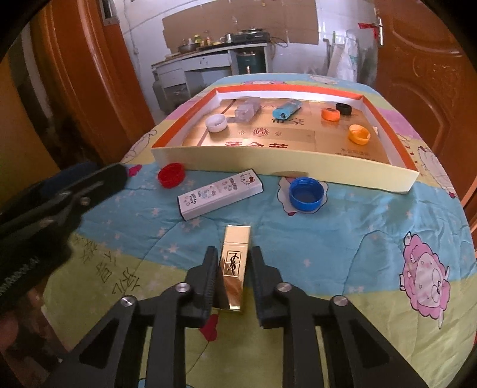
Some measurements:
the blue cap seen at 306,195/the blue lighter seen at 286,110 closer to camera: blue cap
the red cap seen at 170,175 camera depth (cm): 19.5
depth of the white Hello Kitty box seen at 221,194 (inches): 6.3
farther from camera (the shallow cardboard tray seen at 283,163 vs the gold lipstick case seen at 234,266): shallow cardboard tray
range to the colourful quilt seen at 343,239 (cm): 12.2
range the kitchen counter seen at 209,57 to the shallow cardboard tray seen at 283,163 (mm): 1719
